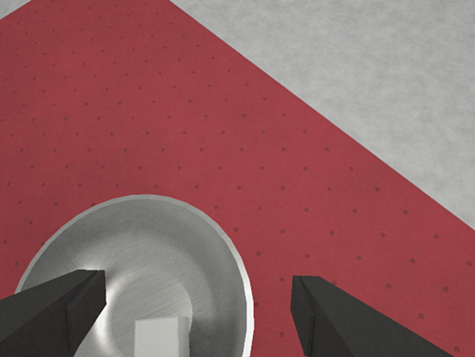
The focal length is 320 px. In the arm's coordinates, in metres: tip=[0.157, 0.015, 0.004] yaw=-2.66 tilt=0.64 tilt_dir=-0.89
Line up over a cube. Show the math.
Cube: pixel (161, 343)
Where the gripper would land if lowered straight down: (228, 304)
Gap right in the image ≈ -0.034 m
Gap up in the image ≈ -0.022 m
Image right, in the arm's axes = (cos(yaw), sin(yaw)) = (cos(-2.66), sin(-2.66)) = (-0.886, -0.463)
Image up, in the arm's axes = (-sin(yaw), cos(yaw)) = (0.463, -0.886)
Move = gap right * image right + gap up * image up = -0.034 * (-0.886, -0.463) + (-0.022) * (0.463, -0.886) = (0.020, 0.035) m
Goal = tip + move = (0.157, 0.015) + (0.020, 0.035) = (0.177, 0.050) m
Distance to move = sqrt(0.020^2 + 0.035^2) = 0.040 m
Lined up to begin with (within 0.02 m)? 0.040 >= 0.02, so no
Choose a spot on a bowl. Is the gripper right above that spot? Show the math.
Bowl: pixel (153, 281)
Where the gripper would land if lowered straight down: (228, 304)
Gap right in the image ≈ -0.053 m
Gap up in the image ≈ 0.014 m
Image right, in the arm's axes = (cos(yaw), sin(yaw)) = (cos(-2.66), sin(-2.66)) = (-0.886, -0.463)
Image up, in the arm's axes = (-sin(yaw), cos(yaw)) = (0.463, -0.886)
Move = gap right * image right + gap up * image up = -0.053 * (-0.886, -0.463) + 0.014 * (0.463, -0.886) = (0.053, 0.012) m
Goal = tip + move = (0.157, 0.015) + (0.053, 0.012) = (0.210, 0.027) m
Distance to move = sqrt(0.053^2 + 0.012^2) = 0.054 m
Lined up (within 0.02 m)? 0.054 >= 0.02, so no
